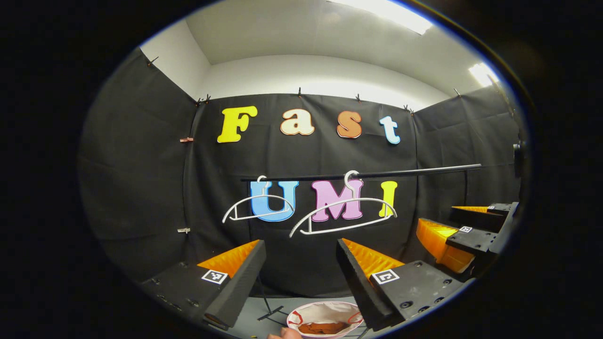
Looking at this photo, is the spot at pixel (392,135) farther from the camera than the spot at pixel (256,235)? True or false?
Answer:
true
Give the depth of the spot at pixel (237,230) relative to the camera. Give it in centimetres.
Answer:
~87.3 centimetres
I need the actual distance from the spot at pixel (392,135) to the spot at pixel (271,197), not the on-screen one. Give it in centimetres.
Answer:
~109.3 centimetres
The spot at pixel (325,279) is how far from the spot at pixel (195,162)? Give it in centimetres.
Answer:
~138.1 centimetres
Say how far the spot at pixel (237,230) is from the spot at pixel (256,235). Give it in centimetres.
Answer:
~13.6 centimetres
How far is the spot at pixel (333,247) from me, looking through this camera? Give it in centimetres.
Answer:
~88.2 centimetres
